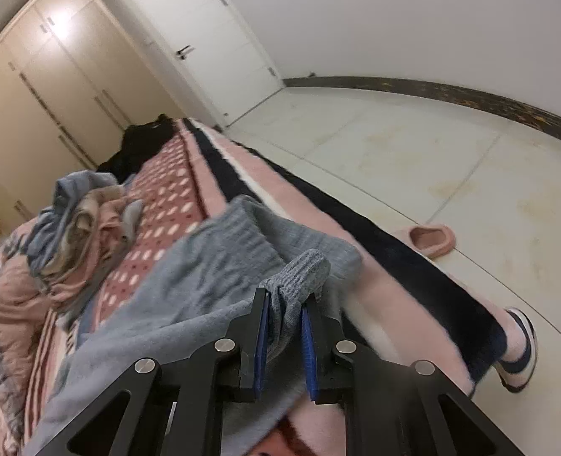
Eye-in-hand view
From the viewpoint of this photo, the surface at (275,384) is 126 mm away.
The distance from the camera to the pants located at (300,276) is 115 mm.
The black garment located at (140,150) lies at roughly 892 mm from the camera.
